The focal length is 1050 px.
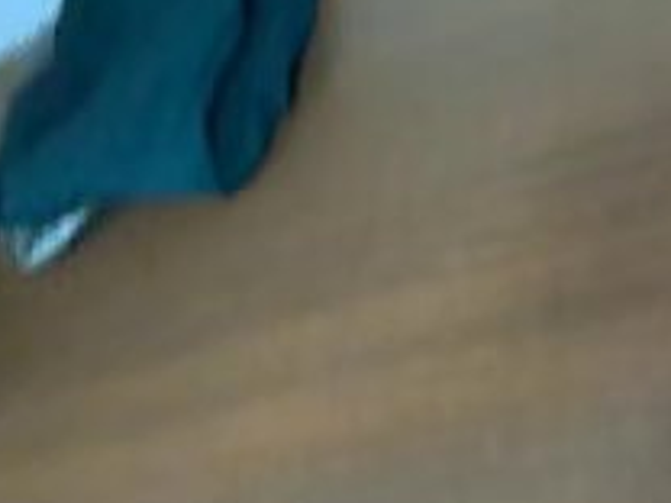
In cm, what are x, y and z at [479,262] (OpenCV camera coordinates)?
(7.7, 0.6, 55.4)

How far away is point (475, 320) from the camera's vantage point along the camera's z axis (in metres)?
0.538

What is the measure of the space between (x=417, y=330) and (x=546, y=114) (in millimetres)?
138

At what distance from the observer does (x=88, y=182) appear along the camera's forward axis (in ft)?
2.597

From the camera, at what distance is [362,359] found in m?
0.586

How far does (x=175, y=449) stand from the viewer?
2.198 ft

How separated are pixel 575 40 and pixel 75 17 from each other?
18.60 inches

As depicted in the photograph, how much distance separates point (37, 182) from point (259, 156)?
18.5 cm

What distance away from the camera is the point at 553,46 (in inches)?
23.19

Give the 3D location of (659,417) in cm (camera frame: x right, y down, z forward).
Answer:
(13.8, 7.2, 43.3)

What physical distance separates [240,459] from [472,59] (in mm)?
271

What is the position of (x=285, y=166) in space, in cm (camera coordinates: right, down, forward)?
(-2.9, -5.7, 72.6)

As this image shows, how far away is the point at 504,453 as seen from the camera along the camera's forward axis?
1.596 ft

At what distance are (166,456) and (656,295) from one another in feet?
1.110

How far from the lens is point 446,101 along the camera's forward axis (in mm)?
636

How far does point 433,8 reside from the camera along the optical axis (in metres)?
0.688

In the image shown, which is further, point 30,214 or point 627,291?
point 30,214

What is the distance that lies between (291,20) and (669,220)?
376 mm

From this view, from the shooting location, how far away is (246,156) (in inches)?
28.90
